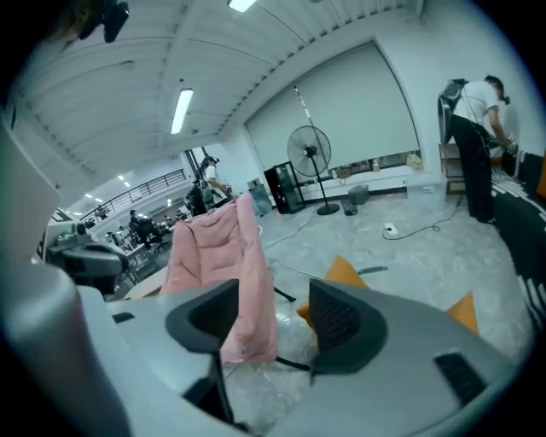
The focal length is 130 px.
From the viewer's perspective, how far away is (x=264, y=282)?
0.432 meters

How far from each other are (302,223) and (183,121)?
3374 mm

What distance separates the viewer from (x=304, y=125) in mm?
2239

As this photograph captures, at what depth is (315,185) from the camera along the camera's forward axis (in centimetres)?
263.7

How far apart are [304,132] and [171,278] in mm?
2245

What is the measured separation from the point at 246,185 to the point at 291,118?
92.71 inches

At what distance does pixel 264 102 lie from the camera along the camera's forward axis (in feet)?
7.829

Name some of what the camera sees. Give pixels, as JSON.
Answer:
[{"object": "large pillow", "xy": [341, 273]}]

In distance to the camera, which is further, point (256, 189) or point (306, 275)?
point (256, 189)

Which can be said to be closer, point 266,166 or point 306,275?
point 306,275

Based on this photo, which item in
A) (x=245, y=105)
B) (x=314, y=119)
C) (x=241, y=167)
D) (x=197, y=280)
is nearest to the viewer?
(x=197, y=280)

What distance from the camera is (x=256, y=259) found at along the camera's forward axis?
502 mm

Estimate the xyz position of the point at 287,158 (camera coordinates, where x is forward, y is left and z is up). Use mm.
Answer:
(2888, -363, 1412)

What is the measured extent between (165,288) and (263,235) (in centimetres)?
176.8

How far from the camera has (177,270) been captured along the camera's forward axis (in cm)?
63.7

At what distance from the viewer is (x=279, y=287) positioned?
1.062 meters

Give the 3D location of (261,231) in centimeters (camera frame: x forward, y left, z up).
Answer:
(246.2, 21.8, -27.8)

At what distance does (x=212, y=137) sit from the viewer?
350.1 cm
